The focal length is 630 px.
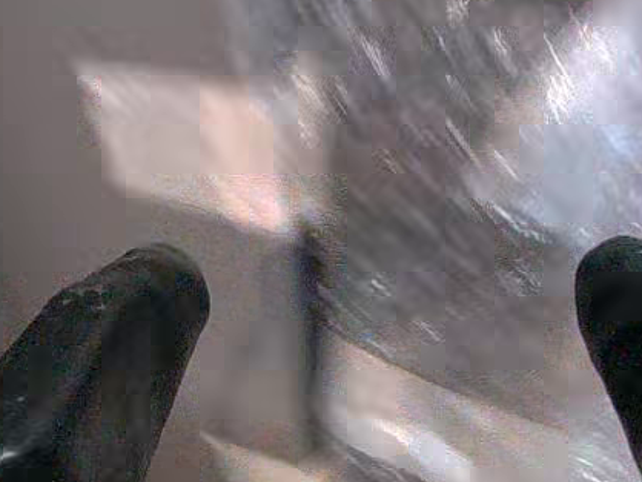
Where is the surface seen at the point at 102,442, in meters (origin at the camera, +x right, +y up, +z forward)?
(-0.023, -0.021, 0.067)

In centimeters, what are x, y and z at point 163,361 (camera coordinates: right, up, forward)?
(-2.1, -1.6, 8.5)

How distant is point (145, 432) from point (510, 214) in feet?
0.26

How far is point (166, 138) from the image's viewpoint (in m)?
0.18

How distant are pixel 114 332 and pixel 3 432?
0.62 inches

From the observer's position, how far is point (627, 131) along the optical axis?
0.353 ft

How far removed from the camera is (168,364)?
0.09 metres

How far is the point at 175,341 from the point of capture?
0.09 meters

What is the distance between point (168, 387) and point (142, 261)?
18mm

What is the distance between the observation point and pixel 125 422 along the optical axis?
0.07 meters

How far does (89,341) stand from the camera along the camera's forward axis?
0.07m

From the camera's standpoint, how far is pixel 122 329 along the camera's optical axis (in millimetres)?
74

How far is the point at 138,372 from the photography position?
0.08m

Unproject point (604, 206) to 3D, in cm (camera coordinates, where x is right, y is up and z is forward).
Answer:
(5.3, 0.6, 11.5)

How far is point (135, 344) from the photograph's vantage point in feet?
0.25

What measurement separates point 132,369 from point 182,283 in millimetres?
20
